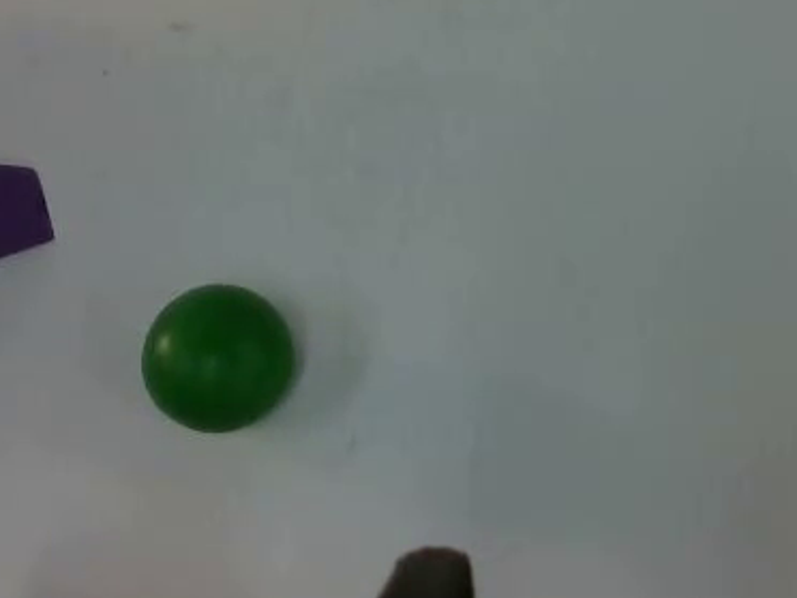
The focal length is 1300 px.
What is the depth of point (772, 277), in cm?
42.6
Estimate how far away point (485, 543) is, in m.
0.393
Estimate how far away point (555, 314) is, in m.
0.422
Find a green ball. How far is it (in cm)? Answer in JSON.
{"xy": [217, 359], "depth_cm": 38.2}
